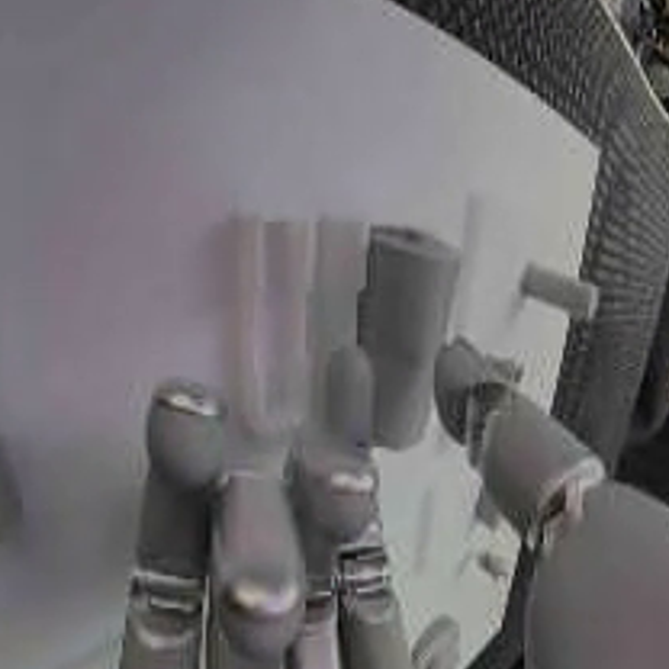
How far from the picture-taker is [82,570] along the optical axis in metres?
0.113

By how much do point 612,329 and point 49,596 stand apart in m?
0.491

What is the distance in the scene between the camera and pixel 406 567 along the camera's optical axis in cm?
22.8

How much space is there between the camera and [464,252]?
0.645ft

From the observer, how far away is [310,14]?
0.428ft

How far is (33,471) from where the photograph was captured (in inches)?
4.03

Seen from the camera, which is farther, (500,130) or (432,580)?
(432,580)

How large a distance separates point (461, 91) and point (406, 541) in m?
0.184

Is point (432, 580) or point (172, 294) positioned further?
point (432, 580)

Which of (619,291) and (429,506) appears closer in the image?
(429,506)

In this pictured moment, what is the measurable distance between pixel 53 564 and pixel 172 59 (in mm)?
115

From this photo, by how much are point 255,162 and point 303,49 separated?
0.109ft

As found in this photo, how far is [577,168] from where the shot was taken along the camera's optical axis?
0.263 metres

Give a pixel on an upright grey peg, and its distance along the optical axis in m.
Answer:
(406, 316), 0.142 m

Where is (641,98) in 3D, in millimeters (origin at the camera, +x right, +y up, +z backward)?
(274, 201, -332)

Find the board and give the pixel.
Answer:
(46, 130)

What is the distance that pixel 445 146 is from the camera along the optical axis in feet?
0.585

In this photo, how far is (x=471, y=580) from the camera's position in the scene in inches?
11.44

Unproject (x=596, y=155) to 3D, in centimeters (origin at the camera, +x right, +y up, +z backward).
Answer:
(18.6, 11.8, -28.1)
